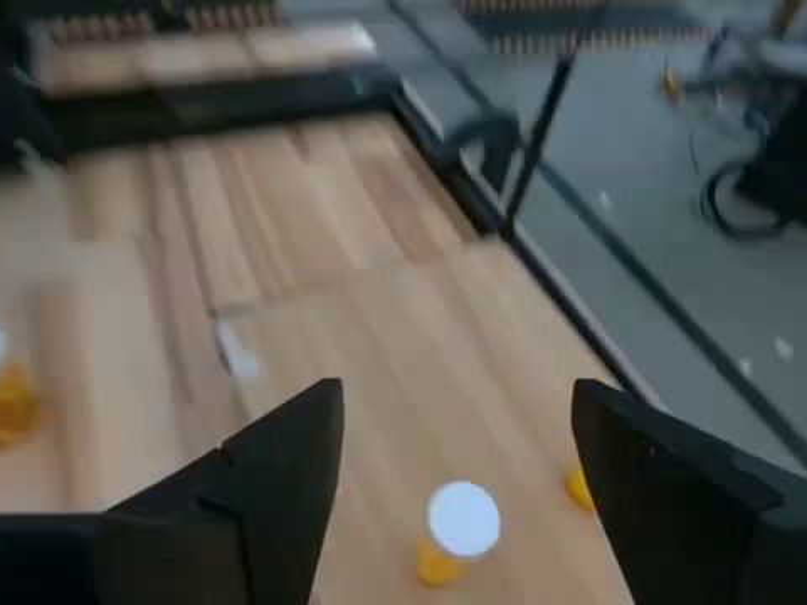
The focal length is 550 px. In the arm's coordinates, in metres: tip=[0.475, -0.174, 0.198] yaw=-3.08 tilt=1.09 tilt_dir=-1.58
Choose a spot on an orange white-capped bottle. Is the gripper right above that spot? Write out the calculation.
Orange white-capped bottle: pixel (463, 525)
Spot straight below the gripper: below the picture
Gap right in the picture ≈ 0.020 m
Gap up in the picture ≈ 0.012 m
Picture right, in the arm's axes = (cos(yaw), sin(yaw)) = (cos(-3.08), sin(-3.08)) = (-0.998, -0.062)
Picture up, in the arm's axes = (-sin(yaw), cos(yaw)) = (0.062, -0.998)
Move = gap right × picture right + gap up × picture up = 0.020 × (-0.998, -0.062) + 0.012 × (0.062, -0.998) = (-0.019, -0.013) m
Target = tip + move = (0.475, -0.174) + (-0.019, -0.013) = (0.456, -0.187) m
Length of the move = √((-0.019)² + (-0.013)²) = 0.023 m
Lined up (within 0.02 m)? 0.023 ≥ 0.02, so no
